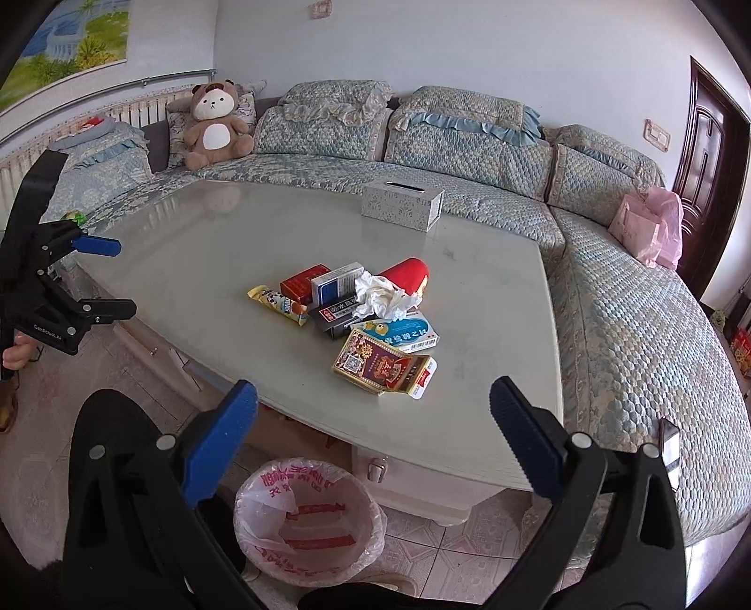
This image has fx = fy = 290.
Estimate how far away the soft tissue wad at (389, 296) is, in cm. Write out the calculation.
Real size ≈ 9.0 cm
Endpoints: (356, 294), (421, 298)
Apparent size = √((421 - 356)² + (298 - 294)²) = 65 px
Depth = focal length · real size / apparent size = 290 · 9.0 / 65 = 40.2 cm
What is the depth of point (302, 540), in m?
0.484
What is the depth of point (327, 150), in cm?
154.6
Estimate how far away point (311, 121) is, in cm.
151.4
